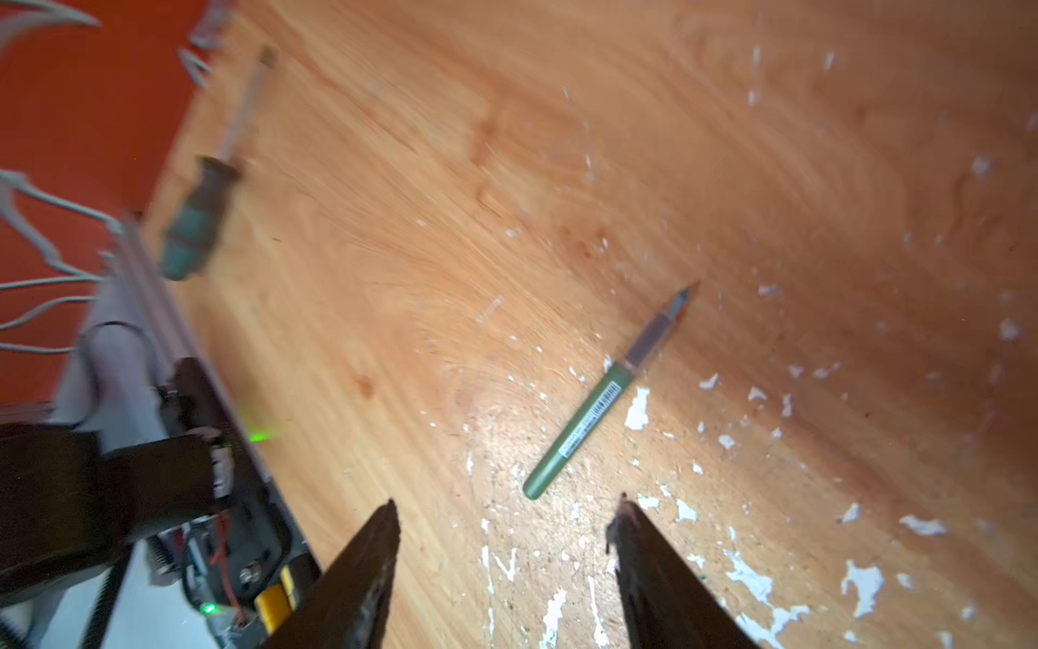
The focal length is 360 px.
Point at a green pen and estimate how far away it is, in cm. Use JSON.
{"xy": [596, 409], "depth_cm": 17.4}
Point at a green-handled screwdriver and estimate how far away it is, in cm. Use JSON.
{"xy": [195, 225], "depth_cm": 31.8}
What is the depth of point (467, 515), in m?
0.211
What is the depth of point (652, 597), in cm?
7.6
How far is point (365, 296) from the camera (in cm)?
25.5
